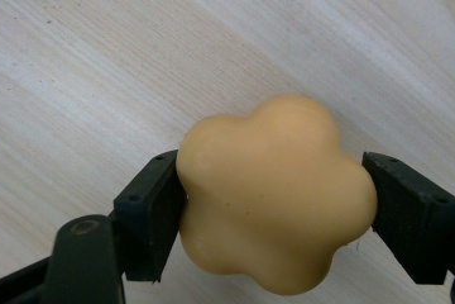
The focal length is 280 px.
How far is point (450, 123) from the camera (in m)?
0.131
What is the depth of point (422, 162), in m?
0.134
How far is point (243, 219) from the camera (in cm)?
7.8
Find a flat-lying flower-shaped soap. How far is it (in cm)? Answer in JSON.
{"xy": [281, 205], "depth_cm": 7.5}
